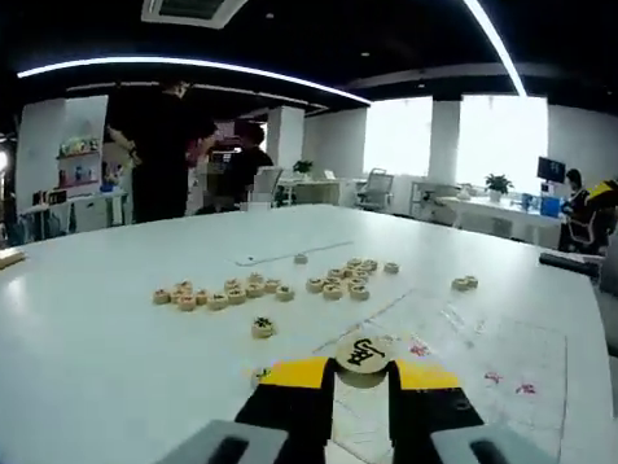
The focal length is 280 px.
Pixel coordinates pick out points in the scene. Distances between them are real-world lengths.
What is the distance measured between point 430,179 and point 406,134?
43.43 inches

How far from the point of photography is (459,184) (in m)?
4.331

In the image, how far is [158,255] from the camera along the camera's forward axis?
1.751 ft

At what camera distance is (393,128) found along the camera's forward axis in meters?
5.296

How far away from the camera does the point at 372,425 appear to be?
0.162 m

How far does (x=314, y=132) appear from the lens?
7.030 metres

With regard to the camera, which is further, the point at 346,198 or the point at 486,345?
the point at 346,198

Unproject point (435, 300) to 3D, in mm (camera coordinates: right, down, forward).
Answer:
(183, 100, 360)

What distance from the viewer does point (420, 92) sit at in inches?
183.19

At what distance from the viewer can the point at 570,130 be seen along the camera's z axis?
2.609m

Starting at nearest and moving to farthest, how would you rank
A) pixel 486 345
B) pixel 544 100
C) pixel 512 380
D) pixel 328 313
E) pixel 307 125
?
1. pixel 512 380
2. pixel 486 345
3. pixel 328 313
4. pixel 544 100
5. pixel 307 125

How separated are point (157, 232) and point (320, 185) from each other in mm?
3766

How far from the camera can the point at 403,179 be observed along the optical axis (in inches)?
199.36

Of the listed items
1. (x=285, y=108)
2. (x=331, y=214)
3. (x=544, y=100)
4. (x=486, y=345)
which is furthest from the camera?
(x=285, y=108)

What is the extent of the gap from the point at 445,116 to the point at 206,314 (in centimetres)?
539.2

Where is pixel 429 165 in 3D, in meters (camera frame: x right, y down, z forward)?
(2.275, -1.300, 4.778)

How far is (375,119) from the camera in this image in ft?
18.410

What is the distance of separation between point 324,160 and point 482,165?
3.916 metres

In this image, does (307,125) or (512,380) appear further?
(307,125)

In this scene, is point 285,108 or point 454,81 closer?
point 454,81

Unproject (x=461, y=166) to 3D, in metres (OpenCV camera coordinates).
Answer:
(2.706, -1.204, 4.270)

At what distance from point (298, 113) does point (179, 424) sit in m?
7.205

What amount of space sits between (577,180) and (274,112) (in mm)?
6599
